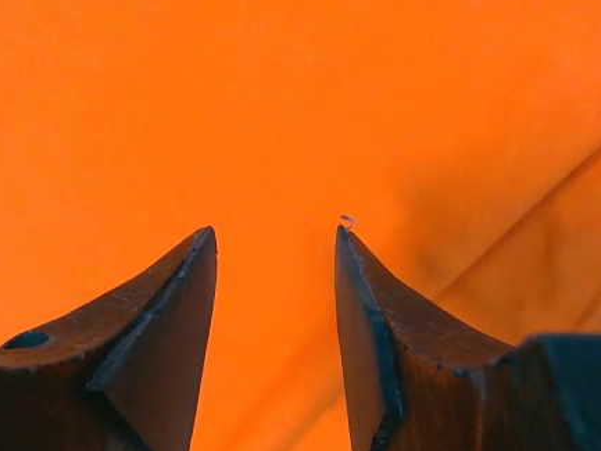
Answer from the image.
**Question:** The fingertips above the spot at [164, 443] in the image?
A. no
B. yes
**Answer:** B

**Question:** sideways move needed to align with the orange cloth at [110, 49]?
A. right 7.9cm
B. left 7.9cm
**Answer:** B

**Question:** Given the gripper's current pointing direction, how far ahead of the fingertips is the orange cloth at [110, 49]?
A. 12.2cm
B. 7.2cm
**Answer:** A

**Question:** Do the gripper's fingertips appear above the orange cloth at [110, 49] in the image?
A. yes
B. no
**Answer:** B

